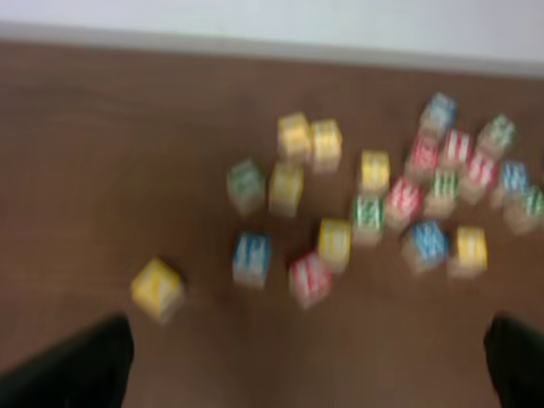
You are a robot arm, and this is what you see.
> How long would a straight line from the point at 77,64 to the point at 334,390 be? (Unit: meters)
~0.48 m
> How far from the camera would you say the point at 111,329 is? (Unit: meters)
~0.09 m
> Estimate the distance from the camera to the point at 334,390. (Unit: meters)
~0.32 m
> Checking: how far is the point at 39,54 from my camera right now? (Unit: meters)
~0.48 m
> Looking at this photo, what's the depth of the point at 451,308? (Unit: meters)
~0.36 m
> Find the depth of the point at 255,112. (Unit: meters)
~0.46 m
